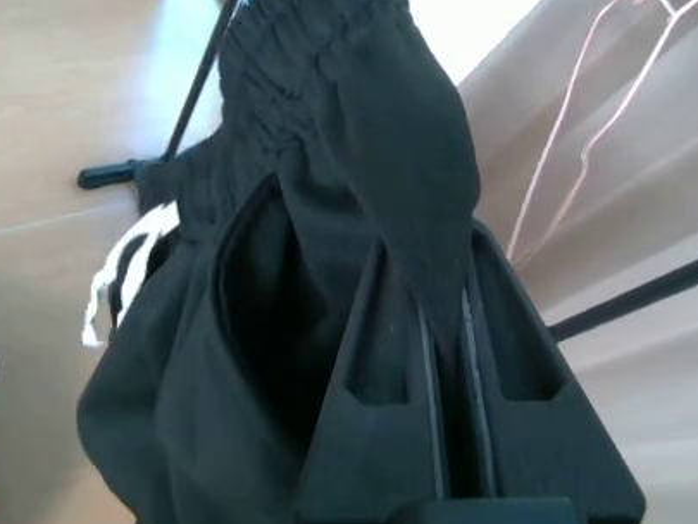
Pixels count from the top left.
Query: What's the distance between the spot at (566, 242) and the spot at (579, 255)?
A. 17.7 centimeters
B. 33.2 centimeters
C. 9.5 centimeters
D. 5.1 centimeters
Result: D. 5.1 centimeters
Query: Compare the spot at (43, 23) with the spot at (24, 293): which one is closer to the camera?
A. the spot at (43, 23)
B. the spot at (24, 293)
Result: B. the spot at (24, 293)
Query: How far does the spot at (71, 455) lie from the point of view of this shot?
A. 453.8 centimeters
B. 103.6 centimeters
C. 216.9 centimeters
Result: B. 103.6 centimeters
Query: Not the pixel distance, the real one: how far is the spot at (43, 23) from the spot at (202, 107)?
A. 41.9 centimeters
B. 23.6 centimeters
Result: A. 41.9 centimeters
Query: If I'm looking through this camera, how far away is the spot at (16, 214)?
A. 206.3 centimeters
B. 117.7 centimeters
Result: B. 117.7 centimeters
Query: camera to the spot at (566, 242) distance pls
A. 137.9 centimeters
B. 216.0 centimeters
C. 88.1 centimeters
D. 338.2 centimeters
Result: C. 88.1 centimeters
